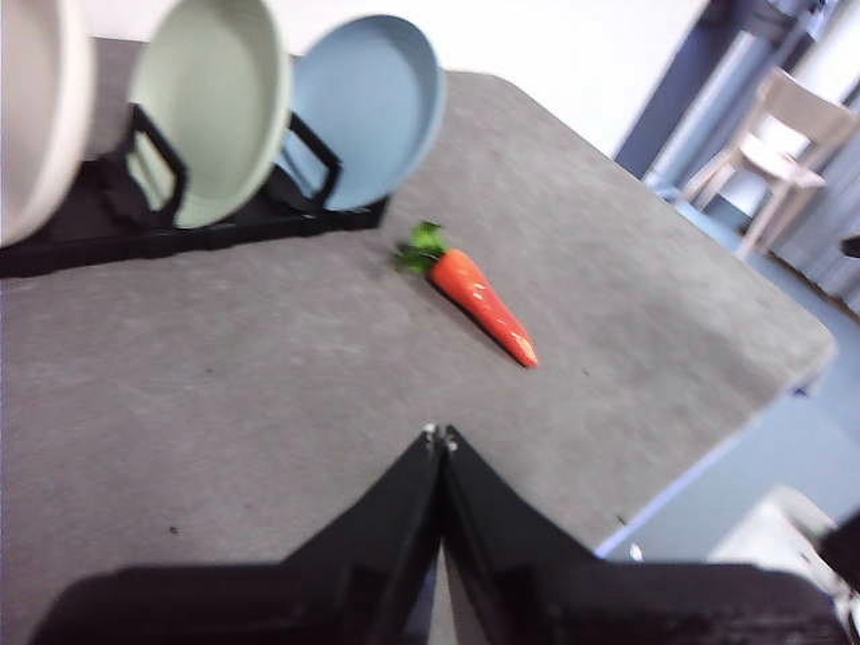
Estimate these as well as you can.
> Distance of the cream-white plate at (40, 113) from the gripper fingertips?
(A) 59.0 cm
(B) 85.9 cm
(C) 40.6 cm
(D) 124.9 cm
C
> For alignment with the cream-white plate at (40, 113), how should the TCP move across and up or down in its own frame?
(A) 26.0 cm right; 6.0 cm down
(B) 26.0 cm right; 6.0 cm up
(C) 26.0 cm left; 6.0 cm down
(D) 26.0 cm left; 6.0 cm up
D
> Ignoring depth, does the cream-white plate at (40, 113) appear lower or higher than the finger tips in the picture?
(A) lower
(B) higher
B
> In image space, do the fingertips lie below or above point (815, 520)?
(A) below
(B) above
B
